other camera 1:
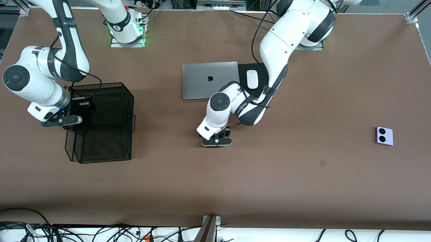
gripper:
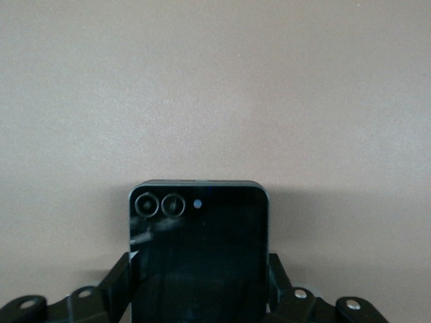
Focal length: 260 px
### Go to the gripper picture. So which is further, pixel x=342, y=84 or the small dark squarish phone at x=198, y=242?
Pixel x=342, y=84.

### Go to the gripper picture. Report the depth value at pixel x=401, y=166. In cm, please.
17 centimetres.

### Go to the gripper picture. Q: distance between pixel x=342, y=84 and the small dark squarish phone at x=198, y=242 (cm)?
13 centimetres.

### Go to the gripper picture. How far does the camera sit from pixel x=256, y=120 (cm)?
16 centimetres.

